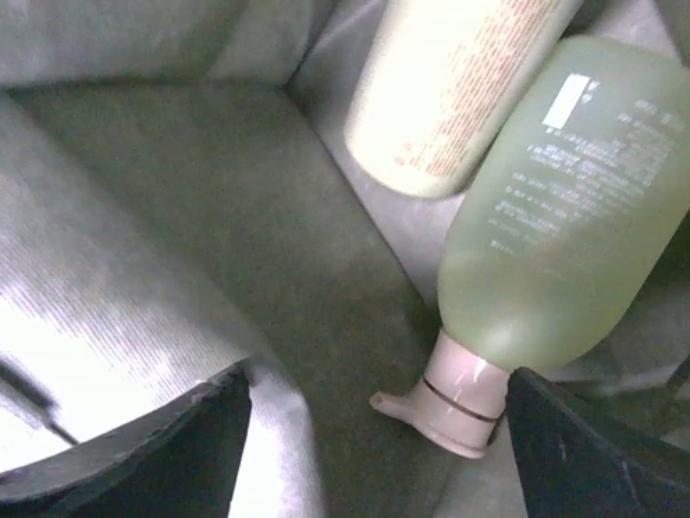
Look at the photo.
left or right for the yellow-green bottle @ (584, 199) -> Right, no doubt.
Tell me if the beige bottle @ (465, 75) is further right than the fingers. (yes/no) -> Yes.
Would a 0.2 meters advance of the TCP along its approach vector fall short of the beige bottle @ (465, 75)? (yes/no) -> No.
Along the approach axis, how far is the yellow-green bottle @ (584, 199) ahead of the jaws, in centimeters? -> About 9.4 centimeters along the axis.
